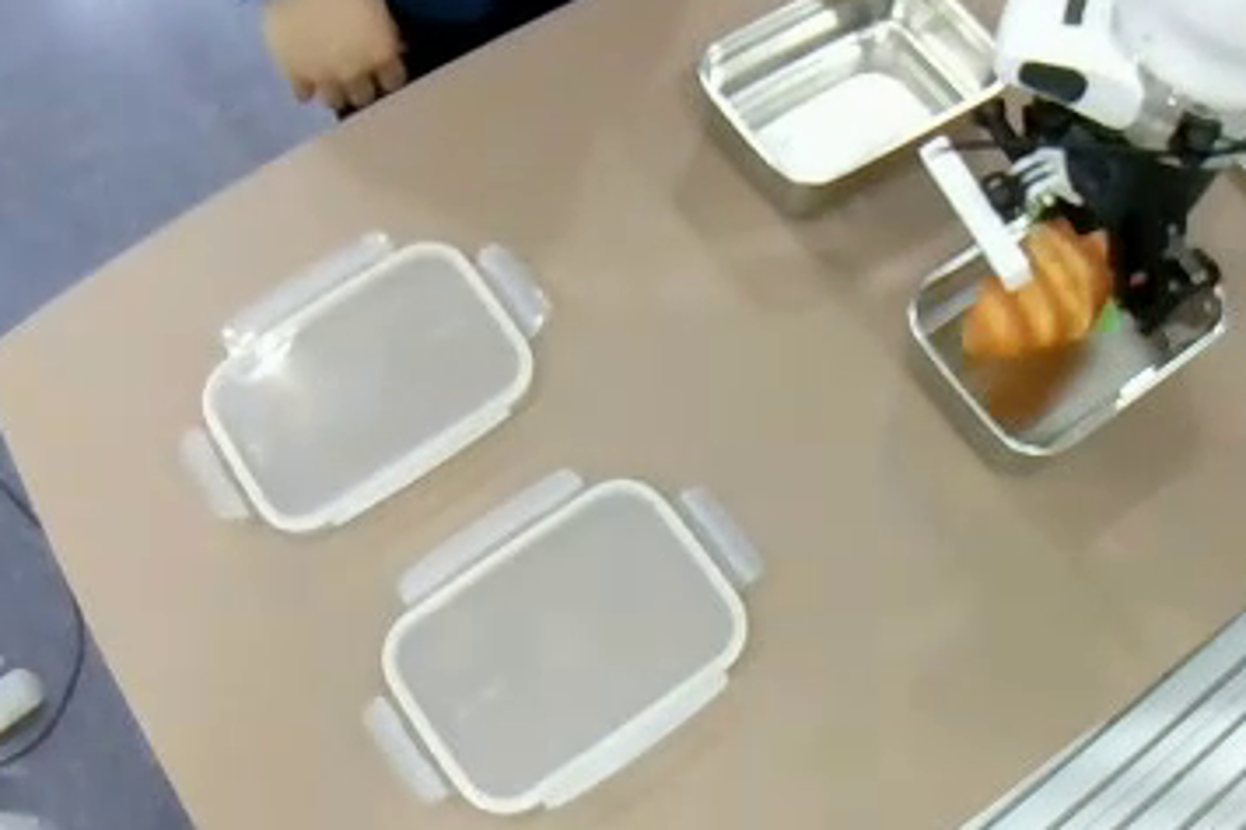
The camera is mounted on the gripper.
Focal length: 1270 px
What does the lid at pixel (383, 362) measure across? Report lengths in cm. 21.3 centimetres
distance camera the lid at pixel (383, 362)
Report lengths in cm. 73.3 centimetres
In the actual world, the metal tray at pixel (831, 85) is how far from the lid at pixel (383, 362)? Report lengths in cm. 35.6 centimetres
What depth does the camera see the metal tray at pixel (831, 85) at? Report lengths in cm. 82.6 centimetres
